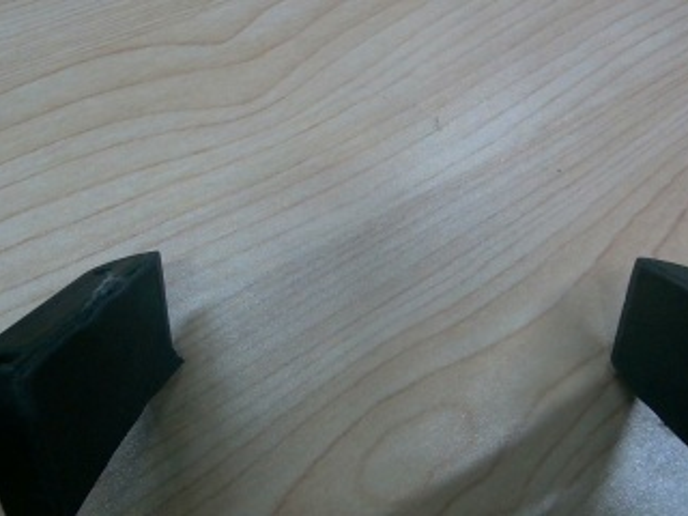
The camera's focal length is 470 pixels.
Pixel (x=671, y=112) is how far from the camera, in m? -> 0.123 meters from the camera.
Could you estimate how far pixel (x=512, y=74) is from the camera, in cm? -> Pixel (x=512, y=74) sits about 12.9 centimeters away.
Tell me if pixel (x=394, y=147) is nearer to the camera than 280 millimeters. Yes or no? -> yes
